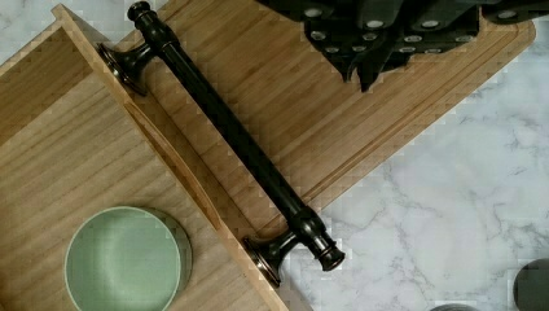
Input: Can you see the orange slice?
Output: No.
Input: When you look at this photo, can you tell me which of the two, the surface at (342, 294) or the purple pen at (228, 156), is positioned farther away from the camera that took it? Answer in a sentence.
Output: The camera can't see the purple pen from here.
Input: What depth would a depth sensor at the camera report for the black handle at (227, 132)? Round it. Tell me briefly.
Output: Roughly 15 inches from the viewpoint.
